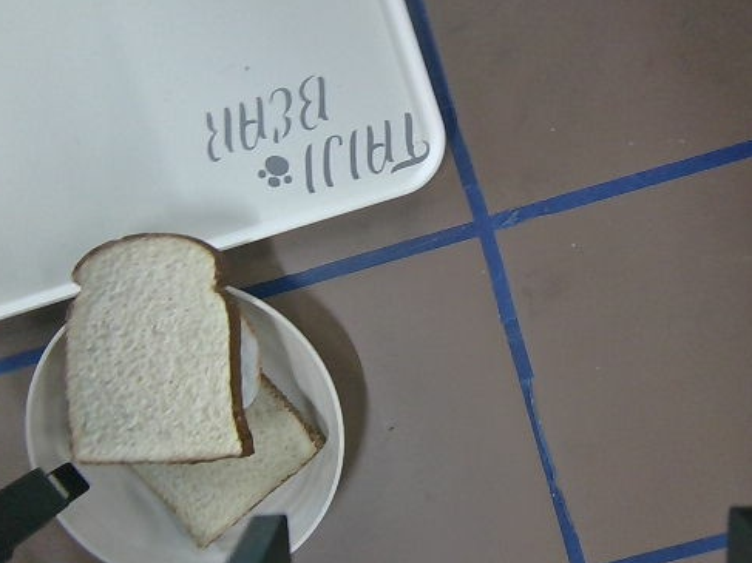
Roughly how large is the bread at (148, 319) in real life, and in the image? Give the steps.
Real size ≈ 13.2 cm
Opposite edges: (141, 234), (162, 460)
Size in the image = √((162 − 141)² + (460 − 234)²) = 227 px
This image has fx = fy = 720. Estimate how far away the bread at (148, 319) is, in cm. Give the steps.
Distance = focal length × real size / size in the image = 720 × 13.2 / 227 = 41.9 cm
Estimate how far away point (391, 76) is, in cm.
43.9
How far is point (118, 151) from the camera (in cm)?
45.1
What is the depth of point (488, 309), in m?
0.455
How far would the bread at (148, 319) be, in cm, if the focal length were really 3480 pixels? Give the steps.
Distance = focal length × real size / size in the image = 3480 × 13.2 / 227 = 202.4 cm
